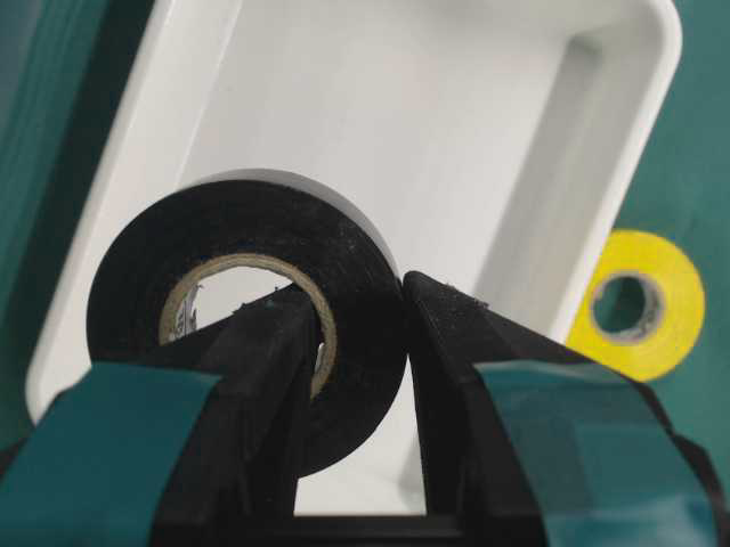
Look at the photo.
The camera sees the spot at <317, 458> at a depth of 6 inches.
The picture puts the spot at <501, 267> at a depth of 15 inches.
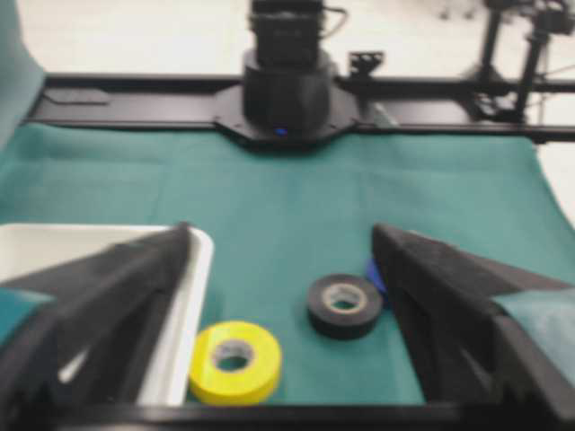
The camera sees the spot at <473, 301> at a depth of 4 inches.
The picture puts the spot at <306, 390> at a depth of 18 inches.
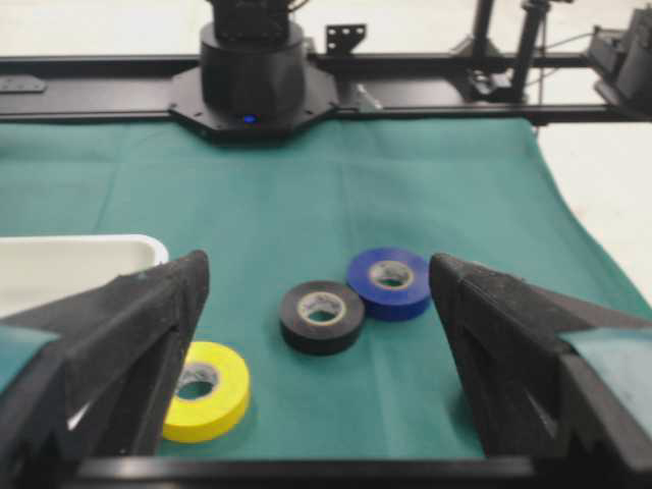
The camera sees the spot at <605, 469> at a depth of 3 inches.
The picture puts the spot at <113, 223> at a depth of 24 inches.
